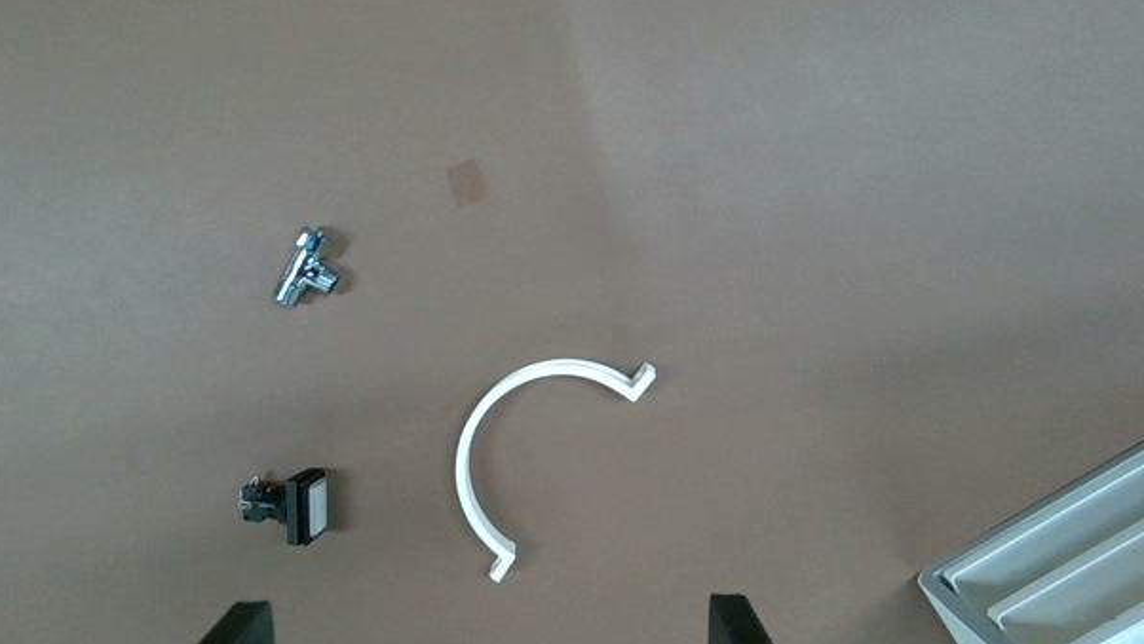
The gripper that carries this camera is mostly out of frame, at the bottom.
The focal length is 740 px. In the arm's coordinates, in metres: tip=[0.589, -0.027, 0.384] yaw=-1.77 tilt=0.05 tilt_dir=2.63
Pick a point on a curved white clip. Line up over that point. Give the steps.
Curved white clip: at (631, 388)
Going straight down, the gripper lands at: (536, 349)
Offset right in the picture ≈ 0.068 m
Offset up in the picture ≈ -0.026 m
Picture right, in the arm's axes = (cos(yaw), sin(yaw)) = (cos(-1.77), sin(-1.77)) = (-0.198, -0.980)
Picture up, in the arm's axes = (-sin(yaw), cos(yaw)) = (0.980, -0.198)
Move = offset right × picture right + offset up × picture up = 0.068 × (-0.198, -0.980) + (-0.026) × (0.980, -0.198) = (-0.039, -0.061) m
New position = tip + move = (0.589, -0.027) + (-0.039, -0.061) = (0.550, -0.088) m
Length of the move = √((-0.039)² + (-0.061)²) = 0.072 m
Lined up before the move (within 0.02 m)? 0.072 ≥ 0.02, so no
